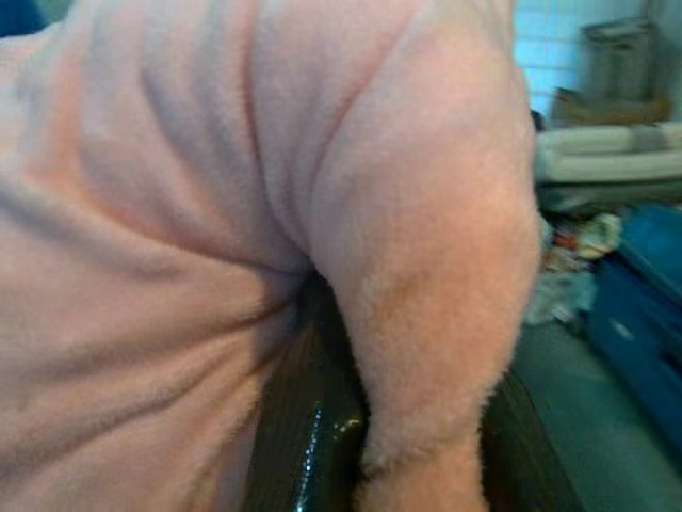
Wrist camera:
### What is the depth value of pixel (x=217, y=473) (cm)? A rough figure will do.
about 8cm

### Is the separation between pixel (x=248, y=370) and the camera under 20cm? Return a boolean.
true

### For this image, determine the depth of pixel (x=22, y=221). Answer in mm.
about 83mm

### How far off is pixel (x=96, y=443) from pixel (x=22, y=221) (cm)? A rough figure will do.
about 4cm

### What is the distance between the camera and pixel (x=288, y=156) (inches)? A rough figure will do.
about 3in

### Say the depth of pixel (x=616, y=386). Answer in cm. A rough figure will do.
about 84cm

